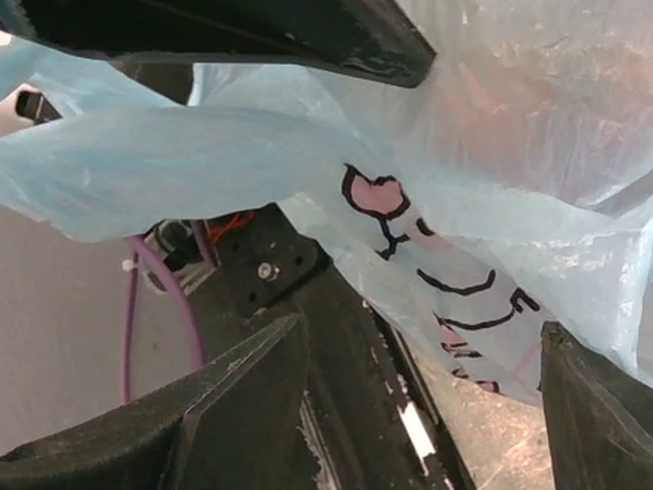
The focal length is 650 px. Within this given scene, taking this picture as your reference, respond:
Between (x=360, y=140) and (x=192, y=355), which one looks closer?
(x=360, y=140)

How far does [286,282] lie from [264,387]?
296 millimetres

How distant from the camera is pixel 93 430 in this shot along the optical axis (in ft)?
0.297

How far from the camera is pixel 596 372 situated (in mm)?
101

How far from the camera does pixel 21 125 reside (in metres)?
0.340

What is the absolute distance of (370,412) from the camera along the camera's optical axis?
361 millimetres

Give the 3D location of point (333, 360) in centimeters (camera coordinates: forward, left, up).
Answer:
(38.5, -0.5, -6.8)

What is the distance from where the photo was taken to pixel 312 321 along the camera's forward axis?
402mm

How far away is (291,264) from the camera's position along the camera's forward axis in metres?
0.417

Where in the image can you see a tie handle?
(66, 159)

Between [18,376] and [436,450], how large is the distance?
0.374 meters

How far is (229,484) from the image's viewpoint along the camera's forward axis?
102 mm

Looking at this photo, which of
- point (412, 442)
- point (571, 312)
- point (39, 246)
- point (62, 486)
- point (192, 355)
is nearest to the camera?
point (62, 486)

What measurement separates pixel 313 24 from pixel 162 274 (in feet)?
1.216

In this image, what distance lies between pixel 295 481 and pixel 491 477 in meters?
0.117

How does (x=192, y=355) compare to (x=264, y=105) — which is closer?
(x=264, y=105)

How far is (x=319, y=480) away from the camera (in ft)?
1.196

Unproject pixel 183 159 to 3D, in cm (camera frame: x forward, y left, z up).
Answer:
(15.3, 3.1, 1.9)
